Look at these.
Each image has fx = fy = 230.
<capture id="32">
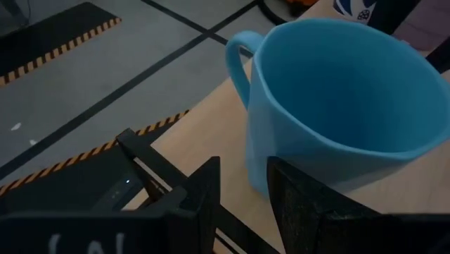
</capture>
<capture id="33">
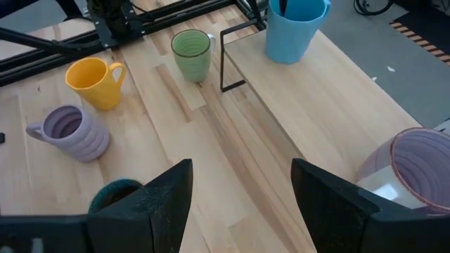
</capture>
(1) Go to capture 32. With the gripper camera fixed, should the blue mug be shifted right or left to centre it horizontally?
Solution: left
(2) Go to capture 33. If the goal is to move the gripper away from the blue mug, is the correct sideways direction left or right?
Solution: left
